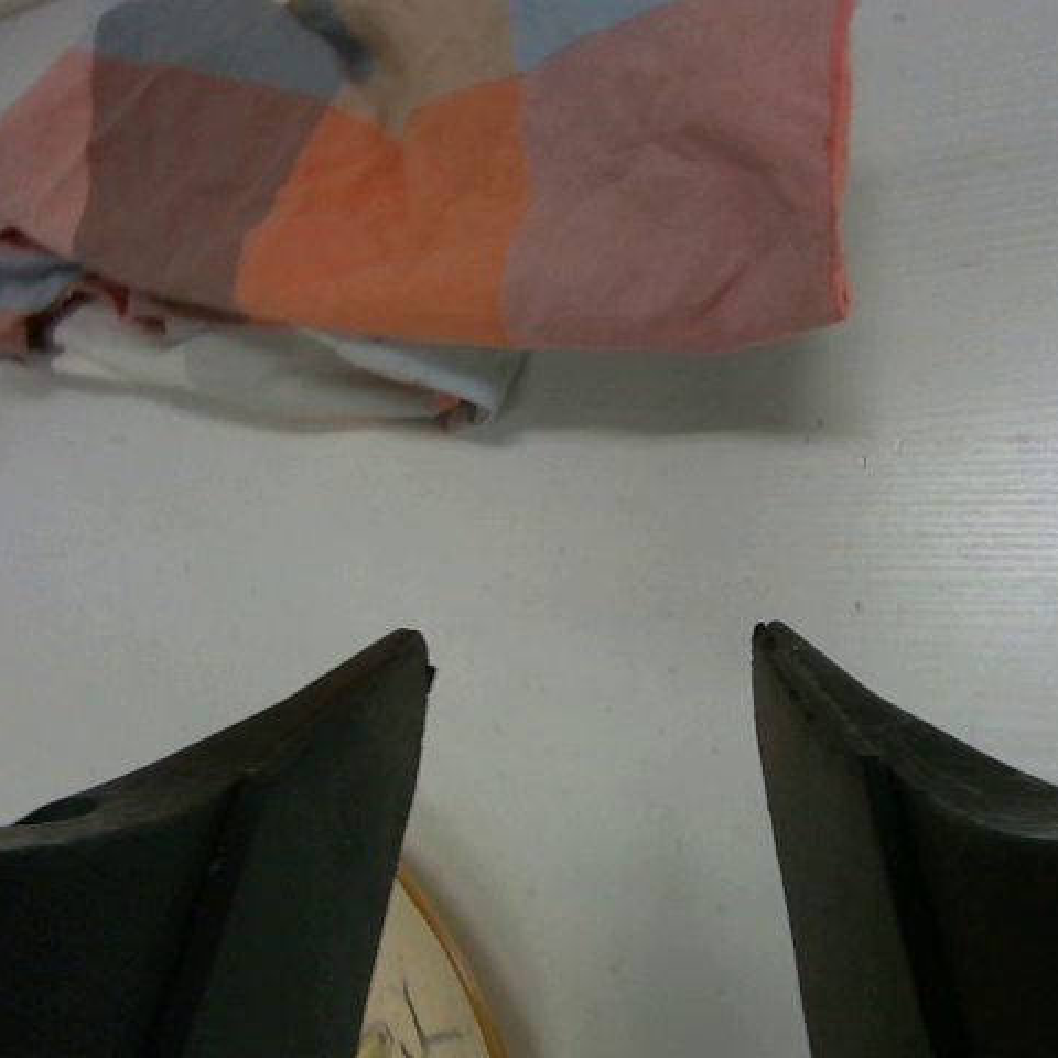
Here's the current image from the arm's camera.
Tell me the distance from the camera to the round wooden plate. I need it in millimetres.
about 267 mm
